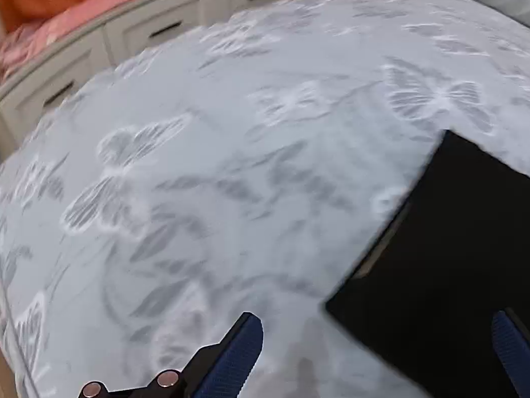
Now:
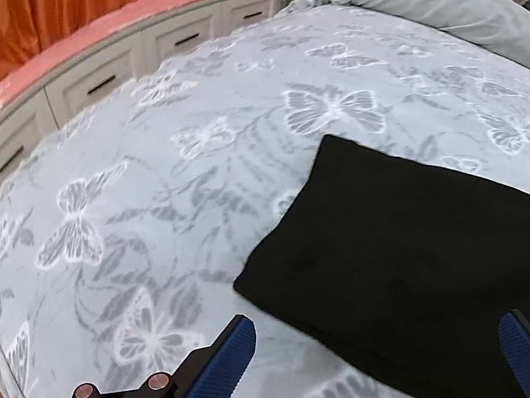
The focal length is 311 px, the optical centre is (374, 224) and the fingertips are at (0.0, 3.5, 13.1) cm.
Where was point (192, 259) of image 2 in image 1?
[265, 256]
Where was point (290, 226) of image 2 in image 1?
[401, 237]
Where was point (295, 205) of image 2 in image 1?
[406, 209]
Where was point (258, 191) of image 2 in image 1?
[355, 182]
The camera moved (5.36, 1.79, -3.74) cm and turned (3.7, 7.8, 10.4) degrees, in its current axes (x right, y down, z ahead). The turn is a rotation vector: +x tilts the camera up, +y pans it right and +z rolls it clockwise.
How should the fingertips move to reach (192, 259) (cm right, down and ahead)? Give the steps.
In image 1: (265, 256)
Lens distortion: noticeable, but triangulation still works here
Corrected for the turn = (265, 256) rotated by (-3.7, -7.8, -10.4) degrees = (224, 303)
Disparity in y = 303 − 259 = 44 px
Pixels from centre = 303 − 224 = 79 px
Depth = (focal length × move down − pixels from centre × move ahead) / disparity = (311 × 1.79 − 79 × (-3.74)) / 44 = (556.69 − (-295.46)) / 44 = 852.15 / 44 = 19.4 cm
Right of the camera ≈ -13.1 cm
Down from the camera ≈ 2.4 cm
From the fingertips = (right, down, depth) − fingertips = (-13.1, 2.4, 19.4) − (0.0, 3.5, 13.1) = (-13.1, -1.1, 6.3) cm
Would closing now pinch that exact spot? no
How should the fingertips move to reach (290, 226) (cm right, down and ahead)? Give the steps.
In image 1: (401, 237)
Lens distortion: small
Corrected for the turn = (401, 237) rotated by (-3.7, -7.8, -10.4) degrees = (363, 256)
Disparity in x = 363 − 290 = 73 px
Pixels from centre = 363 − 374 = -11 px
Depth = (focal length × move right − pixels from centre × move ahead) / disparity = (311 × 5.36 − (-11) × (-3.74)) / 73 = (1666.96 − 41.14) / 73 = 1625.82 / 73 = 22.3 cm
Right of the camera ≈ -6.2 cm
Down from the camera ≈ 0.1 cm
From the fingertips = (right, down, depth) − fingertips = (-6.2, 0.1, 22.3) − (0.0, 3.5, 13.1) = (-6.2, -3.4, 9.2) cm
Would closing now pinch that exact spot? no
